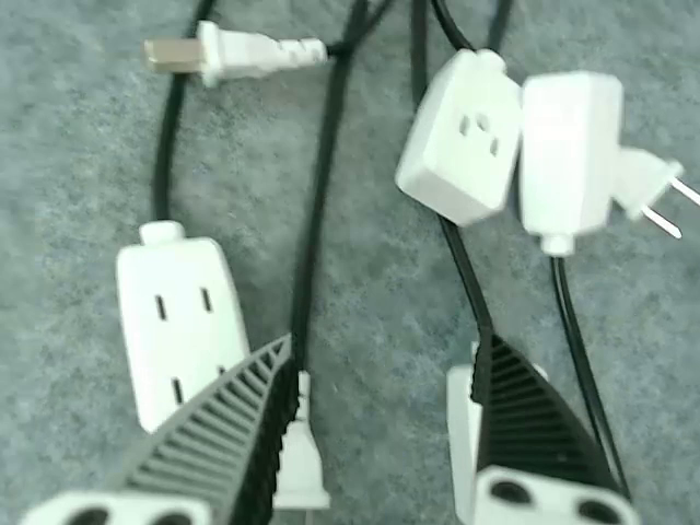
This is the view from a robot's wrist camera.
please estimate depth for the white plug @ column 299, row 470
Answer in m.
0.146m
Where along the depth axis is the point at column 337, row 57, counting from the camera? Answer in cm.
17.3cm
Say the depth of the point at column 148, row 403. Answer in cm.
12.6cm
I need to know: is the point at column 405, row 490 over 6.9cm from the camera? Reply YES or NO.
YES
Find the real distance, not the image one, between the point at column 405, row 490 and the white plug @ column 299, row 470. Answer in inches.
1.5in
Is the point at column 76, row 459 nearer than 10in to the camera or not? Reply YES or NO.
YES
